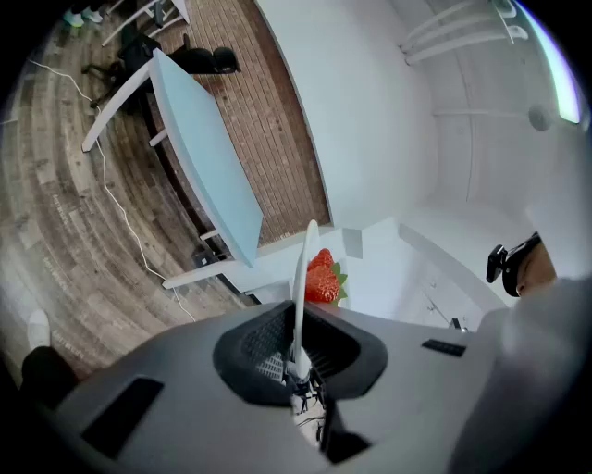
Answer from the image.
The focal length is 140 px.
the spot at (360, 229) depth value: 122.2 cm
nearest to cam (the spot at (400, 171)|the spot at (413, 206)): the spot at (400, 171)
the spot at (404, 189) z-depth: 124.6 cm
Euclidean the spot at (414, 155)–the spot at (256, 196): 164.1 cm
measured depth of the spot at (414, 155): 106.0 cm
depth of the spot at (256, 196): 113.9 cm
